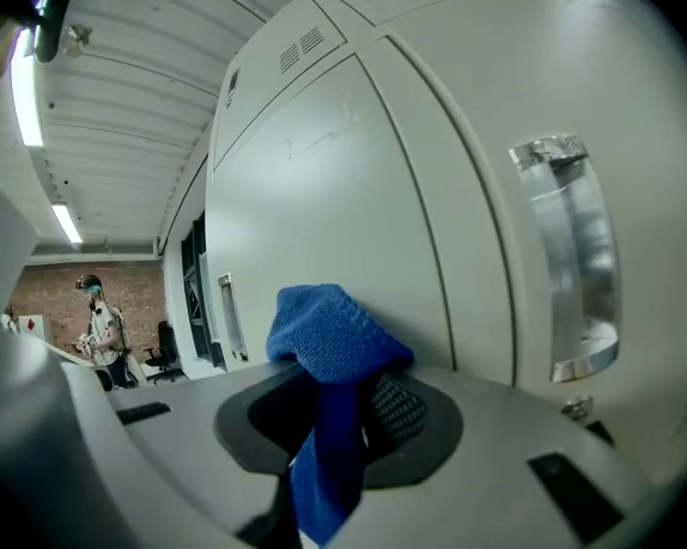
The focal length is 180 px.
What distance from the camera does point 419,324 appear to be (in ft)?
0.30

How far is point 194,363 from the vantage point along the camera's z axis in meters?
2.57

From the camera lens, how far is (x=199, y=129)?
3.871ft

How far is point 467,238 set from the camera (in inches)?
2.99

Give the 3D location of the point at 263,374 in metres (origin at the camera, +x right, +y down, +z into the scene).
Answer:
(-0.035, 0.045, 0.071)

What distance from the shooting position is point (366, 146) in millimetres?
98

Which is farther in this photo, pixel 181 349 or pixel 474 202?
pixel 181 349

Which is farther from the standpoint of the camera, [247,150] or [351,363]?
[247,150]

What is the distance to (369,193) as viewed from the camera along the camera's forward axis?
0.329 feet

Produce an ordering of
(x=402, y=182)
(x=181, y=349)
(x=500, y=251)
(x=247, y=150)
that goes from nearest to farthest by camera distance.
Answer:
(x=500, y=251), (x=402, y=182), (x=247, y=150), (x=181, y=349)

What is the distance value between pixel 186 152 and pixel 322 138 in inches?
96.88

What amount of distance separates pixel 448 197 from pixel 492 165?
0.03 metres

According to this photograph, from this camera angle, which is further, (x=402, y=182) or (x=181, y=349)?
(x=181, y=349)

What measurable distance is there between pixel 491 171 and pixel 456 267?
0.05 metres

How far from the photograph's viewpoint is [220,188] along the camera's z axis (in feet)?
0.69

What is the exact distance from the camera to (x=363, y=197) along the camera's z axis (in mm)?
103

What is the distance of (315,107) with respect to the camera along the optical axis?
11.7 centimetres

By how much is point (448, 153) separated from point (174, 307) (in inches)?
159.78

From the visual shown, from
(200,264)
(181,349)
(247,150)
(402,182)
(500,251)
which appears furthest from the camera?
(181,349)

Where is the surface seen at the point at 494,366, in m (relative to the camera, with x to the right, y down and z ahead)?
(0.076, 0.047, 0.071)

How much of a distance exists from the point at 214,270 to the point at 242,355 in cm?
12.3

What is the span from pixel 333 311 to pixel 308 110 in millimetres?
165

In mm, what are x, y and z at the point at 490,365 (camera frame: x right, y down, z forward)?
(74, 46, 72)
